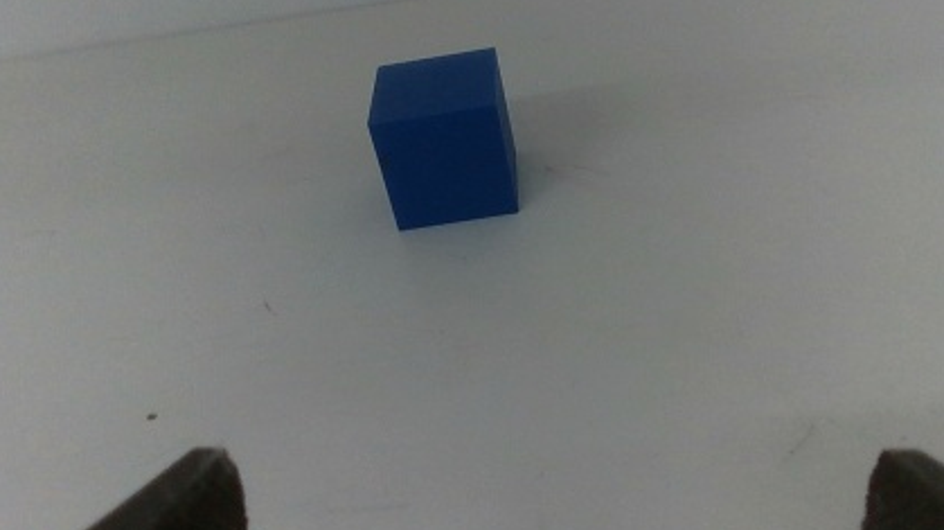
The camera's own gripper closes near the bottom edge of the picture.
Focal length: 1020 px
**Does the direction the gripper faces take it within 3 cm of the blue cube? Write 1 for yes and 0 for no.**
0

**Please report the distance between the lens and the blue cube. Answer in centimeters. Use a full sentence.**
The camera is separated from the blue cube by 39.8 cm.

